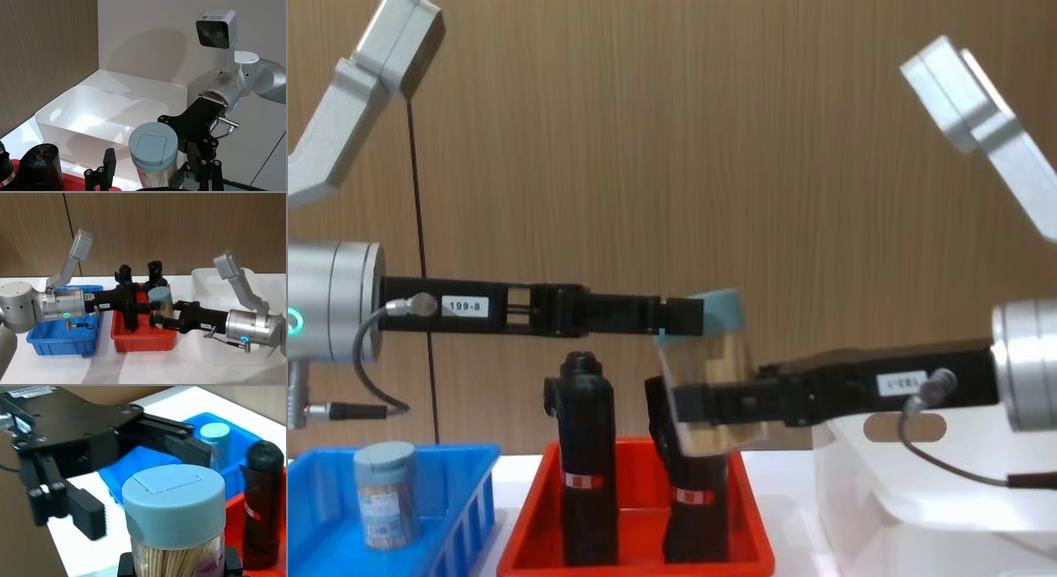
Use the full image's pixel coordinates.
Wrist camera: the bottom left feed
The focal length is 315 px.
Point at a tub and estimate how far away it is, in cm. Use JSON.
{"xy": [174, 551], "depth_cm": 13.0}
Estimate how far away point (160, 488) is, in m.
0.137
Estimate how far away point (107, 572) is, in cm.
41.7
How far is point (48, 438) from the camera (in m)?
0.176
